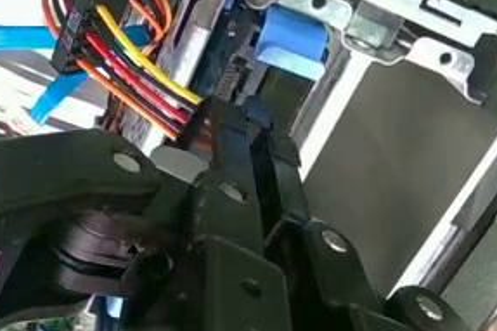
Input: How wide does the hand have to open to take the blue carrier? I need it in inches. Tell me briefly.
Output: Somewhere near 0.6 inches.
Input: If I'm looking through this camera, how far away is the blue carrier? I need it in inches. Answer in a sentence.
Output: I'd say 6.5 inches.
